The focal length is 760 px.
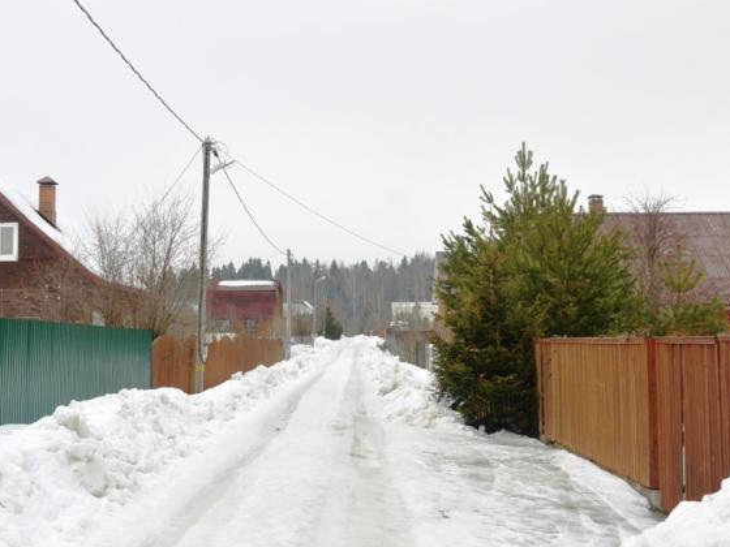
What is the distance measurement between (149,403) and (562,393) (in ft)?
22.1

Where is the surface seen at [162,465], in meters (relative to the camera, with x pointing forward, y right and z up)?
(9.84, -2.62, -2.49)

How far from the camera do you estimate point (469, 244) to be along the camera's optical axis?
52.4 feet

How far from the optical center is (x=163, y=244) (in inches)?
947

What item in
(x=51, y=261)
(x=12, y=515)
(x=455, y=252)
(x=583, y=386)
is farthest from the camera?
(x=51, y=261)

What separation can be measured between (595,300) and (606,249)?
0.93 m

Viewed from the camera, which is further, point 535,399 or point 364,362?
point 364,362

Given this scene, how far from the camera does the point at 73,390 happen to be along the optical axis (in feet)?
47.7

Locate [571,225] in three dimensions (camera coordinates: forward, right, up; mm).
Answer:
(13712, 3745, 862)

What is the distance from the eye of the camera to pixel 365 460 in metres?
10.8

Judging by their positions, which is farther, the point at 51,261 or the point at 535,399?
the point at 51,261

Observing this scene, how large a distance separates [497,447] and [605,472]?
262 cm

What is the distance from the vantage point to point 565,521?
24.0 ft

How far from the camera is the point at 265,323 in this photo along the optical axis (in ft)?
198

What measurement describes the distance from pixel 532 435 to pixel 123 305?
41.5 feet

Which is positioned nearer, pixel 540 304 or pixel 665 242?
pixel 540 304

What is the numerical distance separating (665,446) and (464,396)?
6.62 metres

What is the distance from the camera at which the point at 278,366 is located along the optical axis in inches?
1272

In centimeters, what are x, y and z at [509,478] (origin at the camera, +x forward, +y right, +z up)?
(959, 182, -260)

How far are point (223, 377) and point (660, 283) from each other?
15162 millimetres

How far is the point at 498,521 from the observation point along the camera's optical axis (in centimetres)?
731

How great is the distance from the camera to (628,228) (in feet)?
136

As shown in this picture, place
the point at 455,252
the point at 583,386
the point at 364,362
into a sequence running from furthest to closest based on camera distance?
the point at 364,362, the point at 455,252, the point at 583,386
